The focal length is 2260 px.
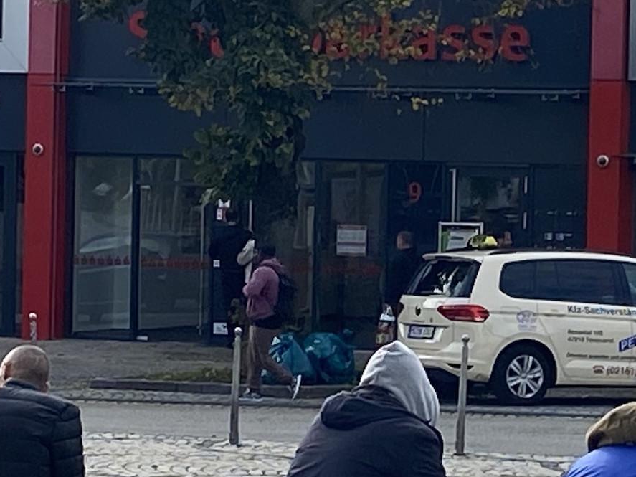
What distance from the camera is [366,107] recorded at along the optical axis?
99.7ft

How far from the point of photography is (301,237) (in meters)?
31.0

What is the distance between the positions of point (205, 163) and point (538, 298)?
4.21 m

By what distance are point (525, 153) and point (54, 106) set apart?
258 inches

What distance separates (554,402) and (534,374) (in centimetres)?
86

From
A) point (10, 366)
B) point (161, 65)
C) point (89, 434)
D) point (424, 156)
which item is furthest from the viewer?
point (424, 156)

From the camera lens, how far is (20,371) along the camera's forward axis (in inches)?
366

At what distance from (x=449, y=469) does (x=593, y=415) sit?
6.52m

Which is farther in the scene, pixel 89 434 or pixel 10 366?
pixel 89 434

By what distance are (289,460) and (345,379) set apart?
8.33 meters

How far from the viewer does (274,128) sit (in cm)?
2448

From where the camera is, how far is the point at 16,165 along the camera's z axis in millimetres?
31917

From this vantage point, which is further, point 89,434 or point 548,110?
point 548,110

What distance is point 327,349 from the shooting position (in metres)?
24.7

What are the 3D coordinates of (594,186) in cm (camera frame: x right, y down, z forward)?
(358, -68, 2933)

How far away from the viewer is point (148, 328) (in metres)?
31.8

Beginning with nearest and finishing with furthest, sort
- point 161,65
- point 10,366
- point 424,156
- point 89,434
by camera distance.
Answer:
point 10,366 < point 89,434 < point 161,65 < point 424,156

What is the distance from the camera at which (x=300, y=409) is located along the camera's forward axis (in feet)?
72.8

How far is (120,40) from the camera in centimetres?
3137

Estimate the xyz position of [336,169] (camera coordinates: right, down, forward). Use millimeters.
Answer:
(253, -931, 30728)

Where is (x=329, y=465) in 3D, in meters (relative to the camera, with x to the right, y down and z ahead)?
(0.04, 0.82, 8.20)

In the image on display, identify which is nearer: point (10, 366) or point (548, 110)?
point (10, 366)

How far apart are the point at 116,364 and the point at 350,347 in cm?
359
